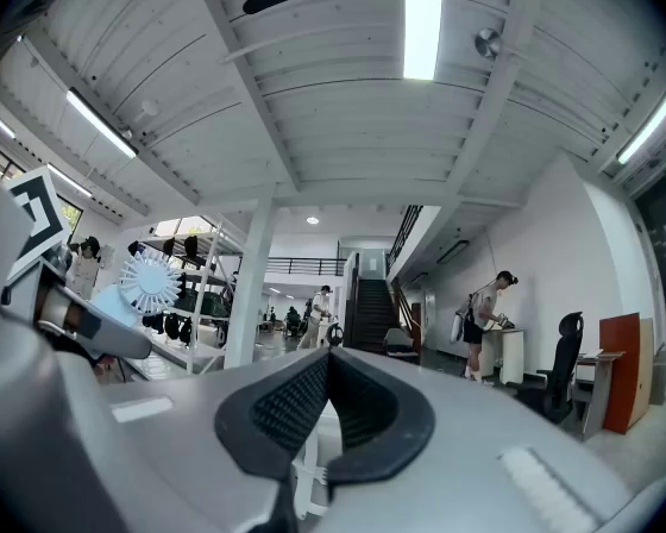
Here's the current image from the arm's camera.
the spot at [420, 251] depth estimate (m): 3.5
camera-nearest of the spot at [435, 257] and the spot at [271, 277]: spot at [435, 257]
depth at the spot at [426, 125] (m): 1.3
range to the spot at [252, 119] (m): 1.2
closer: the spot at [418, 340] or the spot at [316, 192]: spot at [316, 192]
